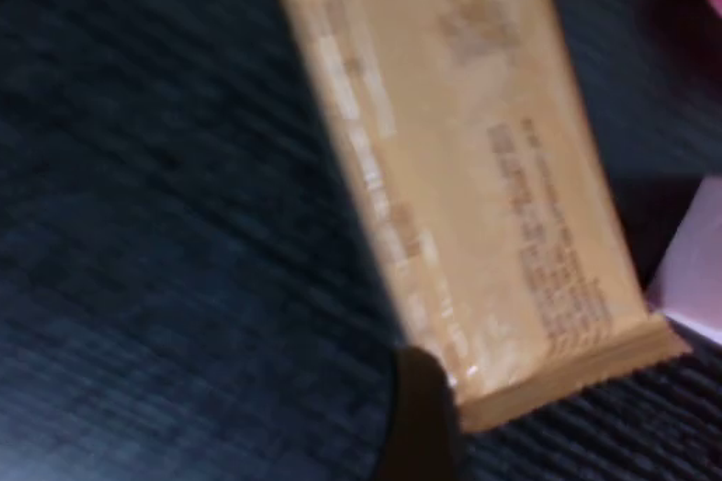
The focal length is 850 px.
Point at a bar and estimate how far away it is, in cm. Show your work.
Position in the image: (456, 107)
Endpoints: (340, 160), (571, 70)
Size in the image = sqrt((571 - 340)^2 + (160 - 70)^2) = 248 px
Real size ≈ 5.9 cm
Depth = focal length * real size / size in the image = 850 * 5.9 / 248 = 20.2 cm
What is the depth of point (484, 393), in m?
0.203
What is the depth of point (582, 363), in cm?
20.6
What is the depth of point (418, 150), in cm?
19.6
